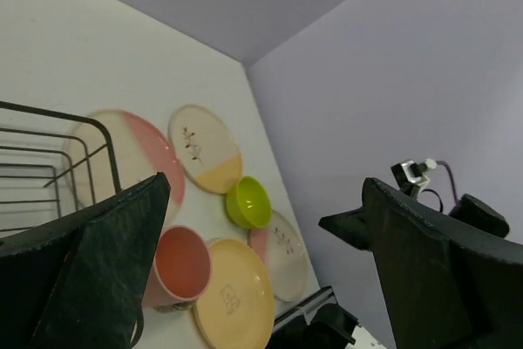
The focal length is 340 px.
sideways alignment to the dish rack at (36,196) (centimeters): 29.0 to the left
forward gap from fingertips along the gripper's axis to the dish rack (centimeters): 12.5
